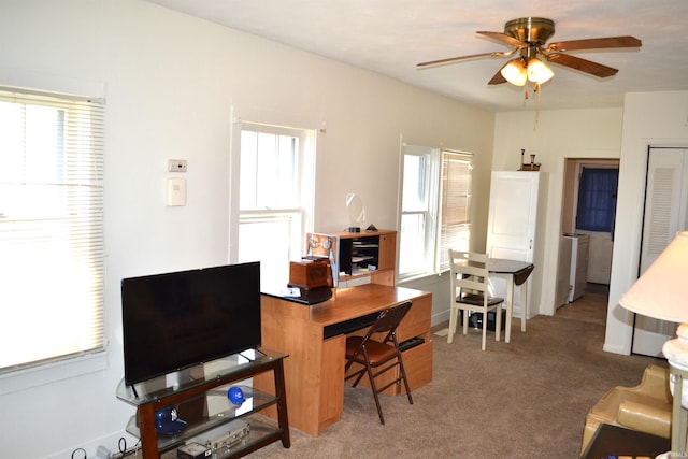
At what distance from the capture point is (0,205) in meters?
2.53

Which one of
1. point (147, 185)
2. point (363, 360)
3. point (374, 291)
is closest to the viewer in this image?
point (147, 185)

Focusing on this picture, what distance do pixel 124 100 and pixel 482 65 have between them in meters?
2.65

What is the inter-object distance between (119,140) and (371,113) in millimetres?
2377

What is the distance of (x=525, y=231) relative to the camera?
6520 millimetres

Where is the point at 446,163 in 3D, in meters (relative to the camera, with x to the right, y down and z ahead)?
(1.10, -0.70, 5.98)

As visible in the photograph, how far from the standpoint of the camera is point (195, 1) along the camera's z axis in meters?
2.99

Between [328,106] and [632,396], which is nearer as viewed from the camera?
[632,396]

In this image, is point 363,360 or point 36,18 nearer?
point 36,18

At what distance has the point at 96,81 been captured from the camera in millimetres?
2848

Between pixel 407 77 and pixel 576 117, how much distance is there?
267 cm

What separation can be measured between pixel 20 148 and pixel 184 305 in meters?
1.06

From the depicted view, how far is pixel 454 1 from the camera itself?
2811 millimetres

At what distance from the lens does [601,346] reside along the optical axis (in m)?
5.59

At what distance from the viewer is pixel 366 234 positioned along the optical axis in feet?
14.3

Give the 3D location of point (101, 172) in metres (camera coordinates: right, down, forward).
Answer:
(-1.25, -0.29, 2.89)

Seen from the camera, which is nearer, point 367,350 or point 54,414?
point 54,414

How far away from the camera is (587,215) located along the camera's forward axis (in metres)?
8.89

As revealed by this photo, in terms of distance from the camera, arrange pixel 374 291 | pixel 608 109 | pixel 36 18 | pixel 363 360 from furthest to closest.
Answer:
pixel 608 109 > pixel 374 291 > pixel 363 360 > pixel 36 18

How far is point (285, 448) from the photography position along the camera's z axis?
331 cm

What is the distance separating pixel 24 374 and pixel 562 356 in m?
4.42

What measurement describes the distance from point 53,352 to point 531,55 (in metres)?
2.86

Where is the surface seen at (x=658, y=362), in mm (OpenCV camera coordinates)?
(2882, 1222, 5117)
